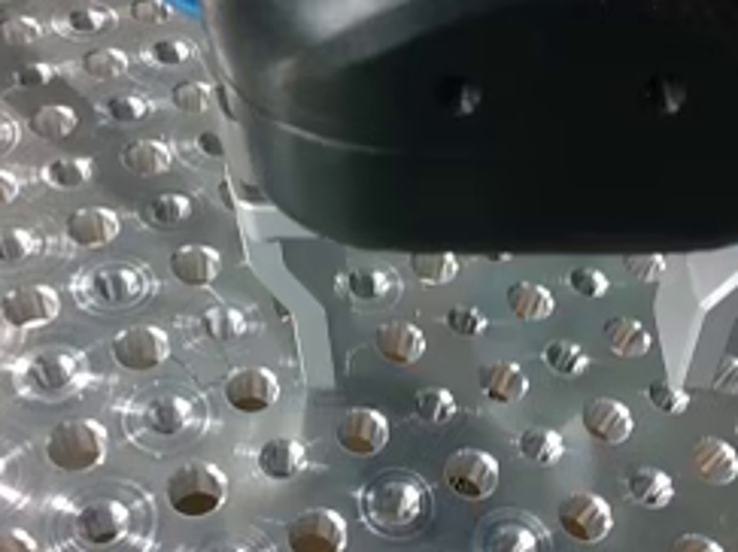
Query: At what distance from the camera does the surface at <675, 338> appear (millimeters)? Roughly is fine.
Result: Close to 156 millimeters.
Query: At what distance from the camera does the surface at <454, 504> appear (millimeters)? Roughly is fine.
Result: Close to 150 millimeters.
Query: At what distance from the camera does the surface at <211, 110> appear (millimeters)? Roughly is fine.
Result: Close to 198 millimeters.
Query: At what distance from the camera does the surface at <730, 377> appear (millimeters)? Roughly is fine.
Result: Close to 174 millimeters.
